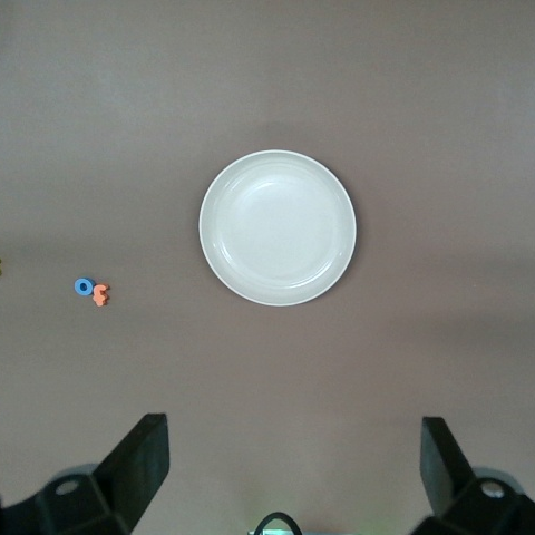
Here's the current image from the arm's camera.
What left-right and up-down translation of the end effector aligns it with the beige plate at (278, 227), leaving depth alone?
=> left 4.9cm / up 6.7cm
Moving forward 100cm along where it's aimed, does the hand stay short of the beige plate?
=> no
